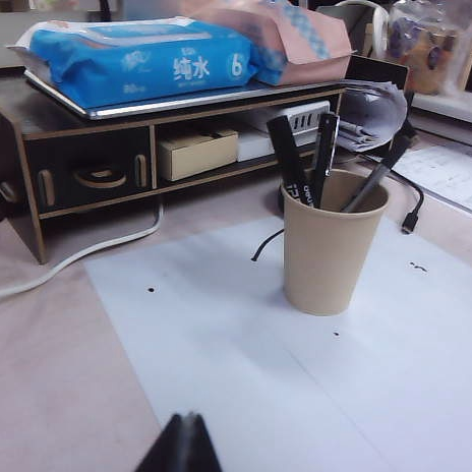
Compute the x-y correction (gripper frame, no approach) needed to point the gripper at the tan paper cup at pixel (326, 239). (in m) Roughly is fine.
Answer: Move 0.07 meters to the right and 0.07 meters down.
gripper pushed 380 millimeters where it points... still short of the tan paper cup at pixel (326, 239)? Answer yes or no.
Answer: no
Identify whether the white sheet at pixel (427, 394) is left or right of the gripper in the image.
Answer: Easy: right.
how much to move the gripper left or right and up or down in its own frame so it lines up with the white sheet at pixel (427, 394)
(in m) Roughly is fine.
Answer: The alignment correction needed for the white sheet at pixel (427, 394) in the tool frame is 0.13 meters to the right and 0.14 meters down.
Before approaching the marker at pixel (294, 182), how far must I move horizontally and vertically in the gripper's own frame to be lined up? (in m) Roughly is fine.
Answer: The sideways and vertical offset from the gripper's axis to the marker at pixel (294, 182) is 0.05 meters to the right and 0.04 meters down.
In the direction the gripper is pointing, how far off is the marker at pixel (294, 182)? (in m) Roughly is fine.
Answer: 0.24 meters in the pointing direction.
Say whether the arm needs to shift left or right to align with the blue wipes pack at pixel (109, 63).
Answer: Going by the photo, left.
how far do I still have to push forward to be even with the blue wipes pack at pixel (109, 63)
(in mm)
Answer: About 314 millimeters, forward only.
